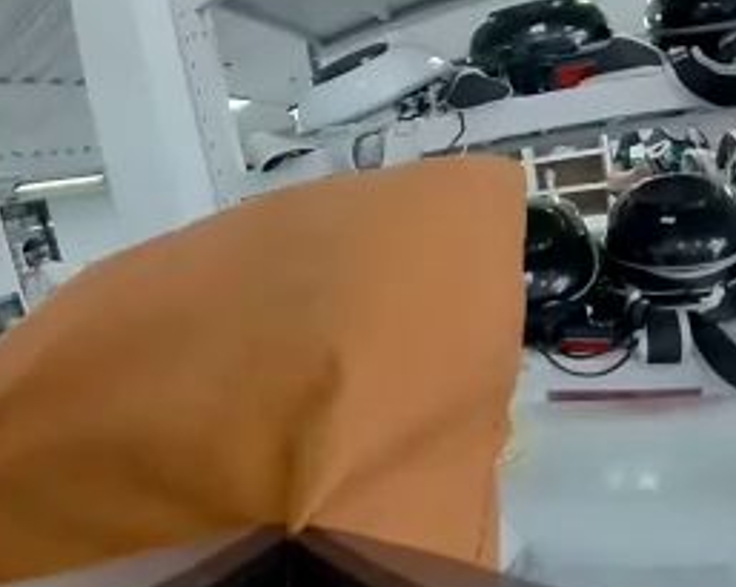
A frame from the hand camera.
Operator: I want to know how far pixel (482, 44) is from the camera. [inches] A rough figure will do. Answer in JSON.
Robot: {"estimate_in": 31}
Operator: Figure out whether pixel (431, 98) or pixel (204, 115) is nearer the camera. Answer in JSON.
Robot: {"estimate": "pixel (431, 98)"}
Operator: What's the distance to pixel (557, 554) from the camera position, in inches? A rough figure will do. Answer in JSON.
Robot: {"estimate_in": 30}
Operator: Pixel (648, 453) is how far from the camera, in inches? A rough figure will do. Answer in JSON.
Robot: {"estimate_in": 38}
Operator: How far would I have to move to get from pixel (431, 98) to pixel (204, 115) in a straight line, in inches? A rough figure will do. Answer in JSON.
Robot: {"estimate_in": 18}
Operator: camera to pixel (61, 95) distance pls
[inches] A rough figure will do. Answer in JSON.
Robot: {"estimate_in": 110}
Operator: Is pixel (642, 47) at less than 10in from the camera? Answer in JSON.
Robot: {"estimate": false}
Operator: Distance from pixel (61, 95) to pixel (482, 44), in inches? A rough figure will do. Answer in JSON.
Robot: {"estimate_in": 137}
